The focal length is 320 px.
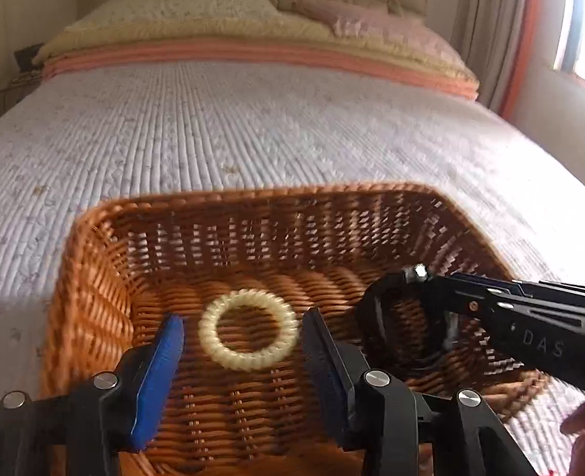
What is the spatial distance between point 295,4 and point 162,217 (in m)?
1.437

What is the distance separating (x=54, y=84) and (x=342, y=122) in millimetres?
742

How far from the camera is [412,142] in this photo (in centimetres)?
53.6

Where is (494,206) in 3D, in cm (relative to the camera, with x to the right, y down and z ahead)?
(31.2, -4.7, 41.7)

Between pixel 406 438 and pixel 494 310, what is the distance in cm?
12.9

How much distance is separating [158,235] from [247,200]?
0.201 ft

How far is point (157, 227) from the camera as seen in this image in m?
0.188

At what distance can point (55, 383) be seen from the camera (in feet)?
0.295

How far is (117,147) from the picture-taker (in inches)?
14.05

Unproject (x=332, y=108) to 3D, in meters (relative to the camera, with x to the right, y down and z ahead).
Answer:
(0.086, -0.257, 0.604)

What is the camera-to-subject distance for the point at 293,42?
2.962ft

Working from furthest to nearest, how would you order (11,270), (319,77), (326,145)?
(319,77) > (326,145) > (11,270)

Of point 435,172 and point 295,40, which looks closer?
point 435,172

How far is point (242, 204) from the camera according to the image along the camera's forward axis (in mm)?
202

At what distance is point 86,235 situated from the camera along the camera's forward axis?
152 millimetres

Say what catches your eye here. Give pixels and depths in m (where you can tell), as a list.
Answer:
- white quilted bed (224,135): 0.421 m
- cream coil hair tie (248,336)
- watch (396,327)
- orange wicker basket (89,281): 0.143 m

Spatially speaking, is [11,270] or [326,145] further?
[326,145]

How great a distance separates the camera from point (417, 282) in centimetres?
17.8
